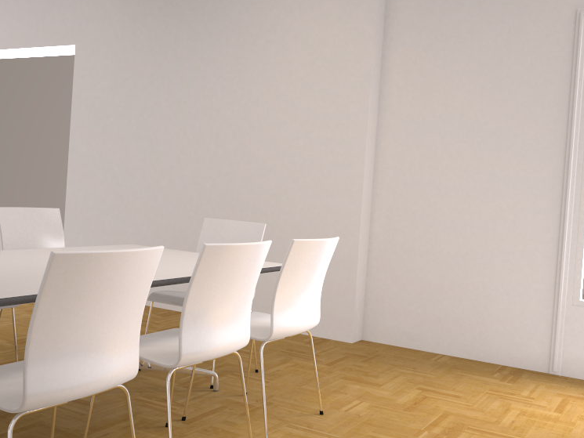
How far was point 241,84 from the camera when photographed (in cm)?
590

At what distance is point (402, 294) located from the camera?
17.7 feet

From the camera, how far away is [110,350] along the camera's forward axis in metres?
2.24

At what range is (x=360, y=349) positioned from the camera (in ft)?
17.1

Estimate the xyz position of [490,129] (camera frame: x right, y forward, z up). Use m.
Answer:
(1.44, 5.05, 0.65)

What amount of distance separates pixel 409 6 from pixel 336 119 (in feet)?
3.38

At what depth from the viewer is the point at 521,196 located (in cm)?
495

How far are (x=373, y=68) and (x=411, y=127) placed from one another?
0.54 m

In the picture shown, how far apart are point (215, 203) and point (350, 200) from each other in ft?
4.21

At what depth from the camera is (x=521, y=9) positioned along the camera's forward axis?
4.94 meters

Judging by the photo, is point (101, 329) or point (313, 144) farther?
point (313, 144)

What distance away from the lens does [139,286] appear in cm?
229

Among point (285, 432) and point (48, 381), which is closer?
point (48, 381)

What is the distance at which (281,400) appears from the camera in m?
3.80

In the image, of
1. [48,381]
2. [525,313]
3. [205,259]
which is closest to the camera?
[48,381]

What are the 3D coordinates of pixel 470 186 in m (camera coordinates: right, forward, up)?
(1.32, 5.12, 0.24)

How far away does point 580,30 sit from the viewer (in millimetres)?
4714

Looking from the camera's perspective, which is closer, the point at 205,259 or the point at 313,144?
the point at 205,259

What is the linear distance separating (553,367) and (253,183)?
2.70 metres

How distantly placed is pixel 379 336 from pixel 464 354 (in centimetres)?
67

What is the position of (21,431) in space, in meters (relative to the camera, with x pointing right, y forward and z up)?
(-1.20, 3.08, -0.94)

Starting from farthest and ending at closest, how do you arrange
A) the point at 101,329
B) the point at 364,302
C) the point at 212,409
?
1. the point at 364,302
2. the point at 212,409
3. the point at 101,329

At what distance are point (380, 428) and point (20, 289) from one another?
1.88 metres
